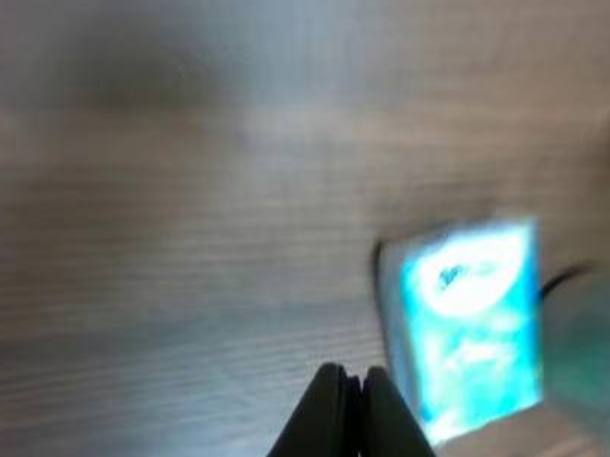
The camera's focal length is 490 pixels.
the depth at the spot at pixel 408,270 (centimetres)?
Its depth is about 15.3 centimetres.
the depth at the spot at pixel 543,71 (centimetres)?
Its depth is about 16.9 centimetres.
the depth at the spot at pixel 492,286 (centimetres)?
Its depth is about 15.8 centimetres.
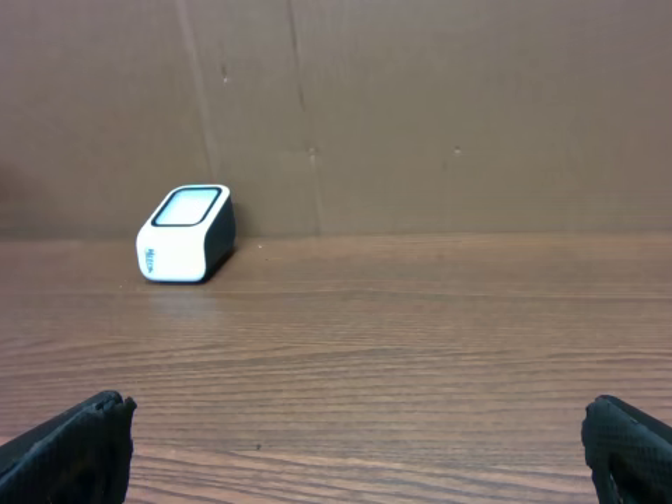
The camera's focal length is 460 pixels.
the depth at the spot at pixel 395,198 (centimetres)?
Its depth is about 61.4 centimetres.
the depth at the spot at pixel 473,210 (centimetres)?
Its depth is about 59.7 centimetres.
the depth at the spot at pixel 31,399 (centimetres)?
Its depth is about 40.3 centimetres.
